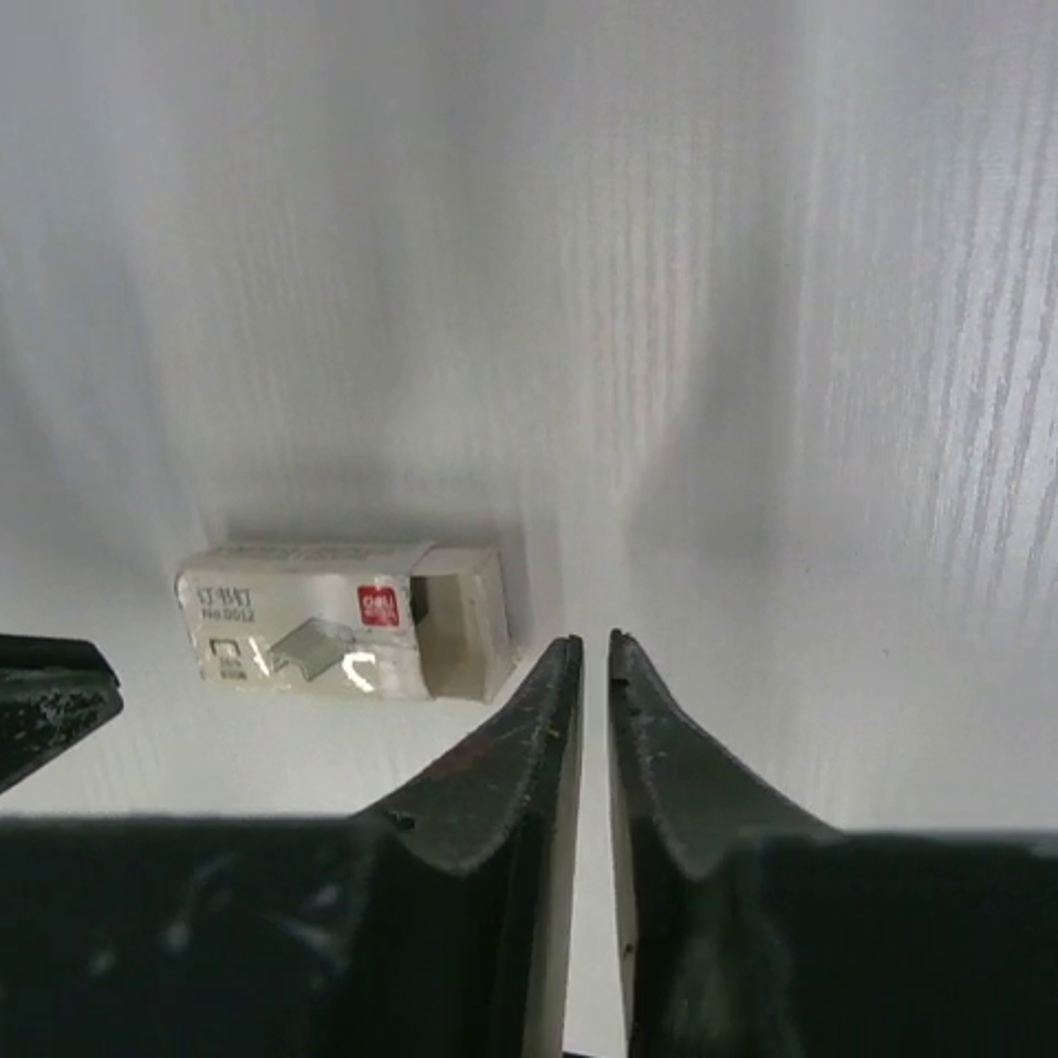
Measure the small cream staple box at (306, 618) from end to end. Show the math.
Physical size ≈ 6.9 cm
Opposite edges: (185, 616), (504, 623)
Apparent size = sqrt((504 - 185)^2 + (623 - 616)^2) = 319 px
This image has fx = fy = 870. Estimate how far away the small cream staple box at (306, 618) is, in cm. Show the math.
Distance from the camera = focal length * physical size / apparent size = 870 * 6.9 / 319 = 18.8 cm
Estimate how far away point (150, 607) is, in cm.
20.8
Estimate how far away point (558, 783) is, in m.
0.084
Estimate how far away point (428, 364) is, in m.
0.166
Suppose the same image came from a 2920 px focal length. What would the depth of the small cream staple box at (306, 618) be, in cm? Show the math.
Distance from the camera = focal length * physical size / apparent size = 2920 * 6.9 / 319 = 63.2 cm
